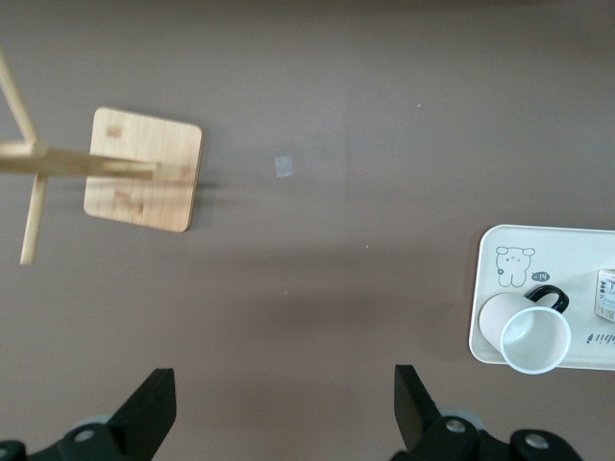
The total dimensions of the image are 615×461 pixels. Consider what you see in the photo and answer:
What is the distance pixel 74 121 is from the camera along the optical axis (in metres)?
0.554

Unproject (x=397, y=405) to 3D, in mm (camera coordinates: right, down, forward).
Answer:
(33, 66, 143)

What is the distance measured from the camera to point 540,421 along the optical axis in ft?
1.972

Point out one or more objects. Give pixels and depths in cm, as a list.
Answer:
- tray (491, 287): 57.2 cm

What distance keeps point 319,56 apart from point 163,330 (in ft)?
1.587

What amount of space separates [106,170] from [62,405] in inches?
17.41

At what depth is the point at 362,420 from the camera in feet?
1.987

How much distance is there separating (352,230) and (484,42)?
0.328 meters

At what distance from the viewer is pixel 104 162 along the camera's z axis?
42.1cm

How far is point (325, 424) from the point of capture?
1.994ft

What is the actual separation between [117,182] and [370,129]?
1.263ft

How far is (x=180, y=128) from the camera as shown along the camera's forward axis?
543 mm

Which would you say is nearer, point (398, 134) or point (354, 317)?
point (398, 134)

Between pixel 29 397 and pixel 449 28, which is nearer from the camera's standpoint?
pixel 449 28

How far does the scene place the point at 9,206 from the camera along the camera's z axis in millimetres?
573

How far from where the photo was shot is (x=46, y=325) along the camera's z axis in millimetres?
596

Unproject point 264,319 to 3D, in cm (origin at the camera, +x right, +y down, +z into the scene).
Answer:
(-7.2, 13.3, 58.7)

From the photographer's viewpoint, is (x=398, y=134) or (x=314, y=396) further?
(x=314, y=396)
